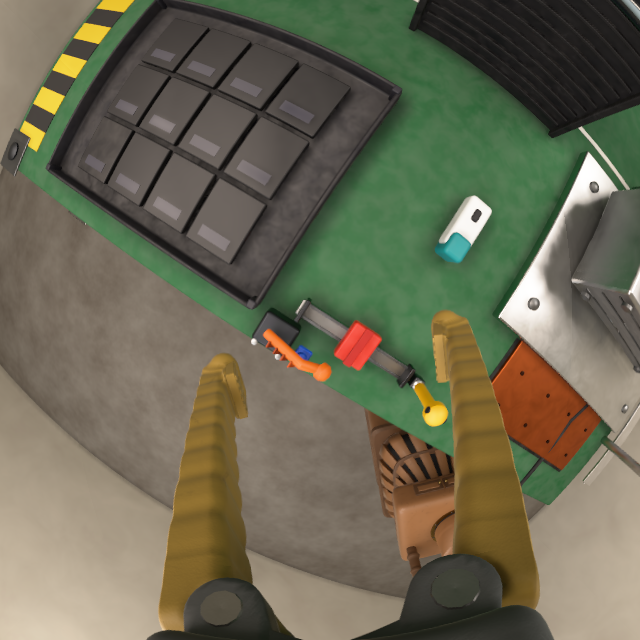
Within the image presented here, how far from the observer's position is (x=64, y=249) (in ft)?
4.72

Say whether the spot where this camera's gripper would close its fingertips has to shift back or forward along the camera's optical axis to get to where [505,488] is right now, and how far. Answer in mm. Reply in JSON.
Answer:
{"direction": "back", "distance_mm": 168}

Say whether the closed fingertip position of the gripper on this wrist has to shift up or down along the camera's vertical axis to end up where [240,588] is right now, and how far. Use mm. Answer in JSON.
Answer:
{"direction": "down", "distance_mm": 28}

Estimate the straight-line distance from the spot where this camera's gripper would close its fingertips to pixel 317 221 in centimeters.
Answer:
45.7

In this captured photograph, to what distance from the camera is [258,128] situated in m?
0.56

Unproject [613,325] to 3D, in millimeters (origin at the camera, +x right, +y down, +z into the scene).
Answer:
(734, 14, 566)

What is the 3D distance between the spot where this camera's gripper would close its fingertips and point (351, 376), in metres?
0.48

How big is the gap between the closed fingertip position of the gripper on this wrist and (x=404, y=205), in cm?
49.2

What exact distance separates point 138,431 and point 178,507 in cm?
202.9

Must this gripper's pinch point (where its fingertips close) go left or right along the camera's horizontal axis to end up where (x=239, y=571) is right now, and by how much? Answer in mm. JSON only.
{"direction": "left", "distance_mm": 34}

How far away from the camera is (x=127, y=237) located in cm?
64.2

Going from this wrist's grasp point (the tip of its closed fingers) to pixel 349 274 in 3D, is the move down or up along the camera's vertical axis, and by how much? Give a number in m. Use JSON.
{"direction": "up", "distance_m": 0.121}

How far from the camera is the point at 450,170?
59.3cm

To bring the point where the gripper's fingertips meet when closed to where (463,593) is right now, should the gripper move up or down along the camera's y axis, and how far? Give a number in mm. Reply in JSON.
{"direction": "down", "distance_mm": 21}

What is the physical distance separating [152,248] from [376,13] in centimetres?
77.4

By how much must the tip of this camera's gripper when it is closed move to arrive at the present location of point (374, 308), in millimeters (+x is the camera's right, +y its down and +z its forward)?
(102, -52, 433)

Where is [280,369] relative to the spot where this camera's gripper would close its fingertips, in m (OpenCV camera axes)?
(-0.206, 0.215, 1.324)

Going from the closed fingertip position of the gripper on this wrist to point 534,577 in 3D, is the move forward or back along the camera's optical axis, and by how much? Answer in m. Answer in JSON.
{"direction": "back", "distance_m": 0.194}

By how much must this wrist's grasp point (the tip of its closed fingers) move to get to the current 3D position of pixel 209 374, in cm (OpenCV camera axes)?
(-8.6, 0.9, -2.5)

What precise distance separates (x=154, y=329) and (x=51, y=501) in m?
1.33
